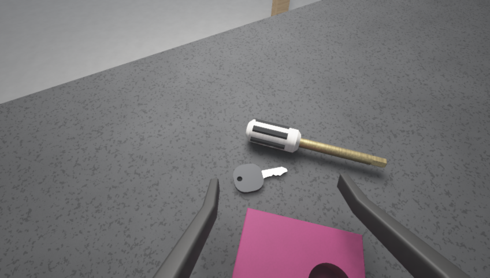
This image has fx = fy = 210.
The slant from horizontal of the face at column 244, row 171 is 0 degrees.
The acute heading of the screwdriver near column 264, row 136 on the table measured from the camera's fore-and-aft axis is 73 degrees.
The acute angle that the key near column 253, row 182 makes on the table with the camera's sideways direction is 12 degrees.
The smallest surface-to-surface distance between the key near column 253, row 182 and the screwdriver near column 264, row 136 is 13 millimeters.
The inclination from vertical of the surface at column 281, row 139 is 36 degrees.
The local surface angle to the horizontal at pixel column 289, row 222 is 0 degrees.
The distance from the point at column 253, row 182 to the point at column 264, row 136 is 35 millimeters.
